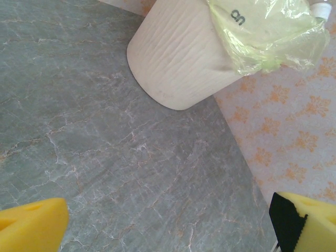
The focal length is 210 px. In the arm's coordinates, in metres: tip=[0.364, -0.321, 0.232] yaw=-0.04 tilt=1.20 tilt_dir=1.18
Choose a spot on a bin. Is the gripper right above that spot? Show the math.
Bin: at (178, 58)
Spot straight below the gripper: (41, 242)
Offset right in the picture ≈ 0.104 m
Offset up in the picture ≈ 0.285 m
Picture right, in the arm's axes = (cos(yaw), sin(yaw)) = (cos(-0.04), sin(-0.04)) = (0.999, -0.040)
Picture up, in the arm's axes = (-sin(yaw), cos(yaw)) = (0.040, 0.999)
Move = offset right · picture right + offset up · picture up = 0.104 · (0.999, -0.040) + 0.285 · (0.040, 0.999) = (0.115, 0.281) m
Goal = tip + move = (0.364, -0.321) + (0.115, 0.281) = (0.479, -0.040) m
Distance to move = √(0.115² + 0.281²) = 0.304 m
Lined up (within 0.02 m)? 0.304 ≥ 0.02, so no
